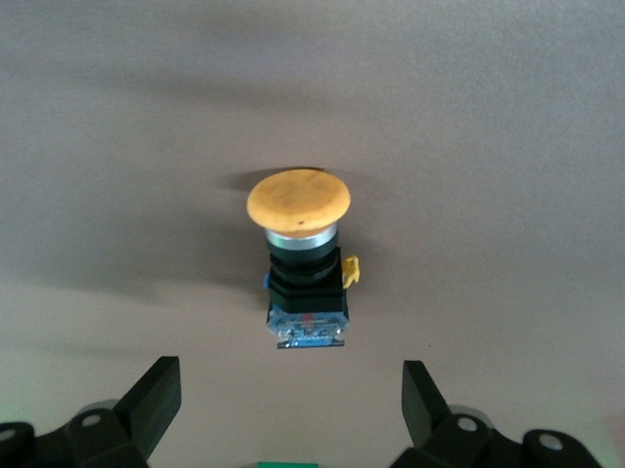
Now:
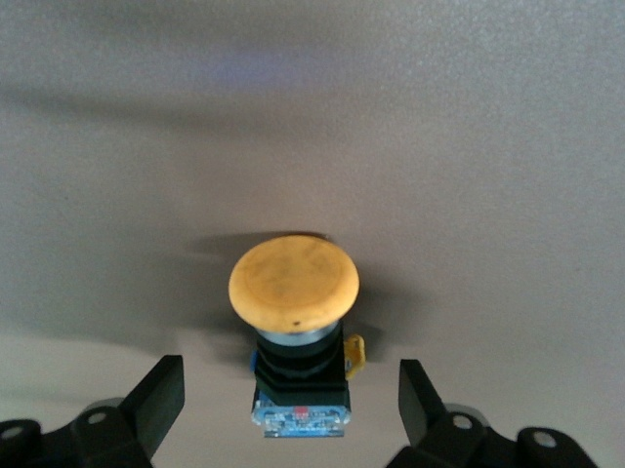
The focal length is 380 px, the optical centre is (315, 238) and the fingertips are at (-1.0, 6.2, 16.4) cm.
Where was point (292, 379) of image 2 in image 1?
[299, 286]
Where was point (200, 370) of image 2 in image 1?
[209, 316]
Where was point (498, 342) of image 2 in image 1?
[475, 267]
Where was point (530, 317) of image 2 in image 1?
[500, 242]
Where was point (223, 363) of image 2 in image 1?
[232, 303]
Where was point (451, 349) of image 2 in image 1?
[435, 274]
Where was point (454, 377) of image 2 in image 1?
[439, 302]
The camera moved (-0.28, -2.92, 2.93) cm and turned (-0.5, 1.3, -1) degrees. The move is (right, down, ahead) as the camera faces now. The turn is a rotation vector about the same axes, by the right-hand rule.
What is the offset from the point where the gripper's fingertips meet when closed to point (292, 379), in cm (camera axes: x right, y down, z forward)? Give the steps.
Match in image 1: (299, 286)
Lens distortion: small
Without the rotation = (299, 286) rotated by (0.5, -1.3, 1) degrees = (290, 282)
Shift in y = 282 - 379 = -97 px
Pixels from centre = 282 - 238 = 44 px
Depth = (focal length × move down - pixels from centre × move ahead) / shift = (380 × (-2.92) - 44 × 2.93) / (-97) = (-1109.6 - 128.92) / (-97) = -1238.52 / (-97) = 12.8 cm
Right of the camera = (x - centre x) × depth / focal length = (292 - 315) × 12.8 / 380 = -0.8 cm
Down from the camera = (y - centre y) × depth / focal length = (379 - 238) × 12.8 / 380 = 4.7 cm
From the fingertips = (right, down, depth) - fingertips = (-0.8, 4.7, 12.8) - (-1.0, 6.2, 16.4) = (0.2, -1.5, -3.6) cm
Between the fingers? maybe
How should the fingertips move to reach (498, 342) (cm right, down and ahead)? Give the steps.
Match in image 1: (475, 267)
Lens distortion: small
Without the rotation = (475, 267) rotated by (0.5, -1.3, 1) degrees = (464, 266)
Shift in y = 266 - 342 = -76 px
Pixels from centre = 266 - 238 = 28 px
Depth = (focal length × move down - pixels from centre × move ahead) / shift = (380 × (-2.92) - 28 × 2.93) / (-76) = (-1109.6 - 82.04) / (-76) = -1191.64 / (-76) = 15.7 cm
Right of the camera = (x - centre x) × depth / focal length = (498 - 315) × 15.7 / 380 = 7.6 cm
Down from the camera = (y - centre y) × depth / focal length = (342 - 238) × 15.7 / 380 = 4.3 cm
From the fingertips = (right, down, depth) - fingertips = (7.6, 4.3, 15.7) - (-1.0, 6.2, 16.4) = (8.6, -1.9, -0.7) cm
Between the fingers? no
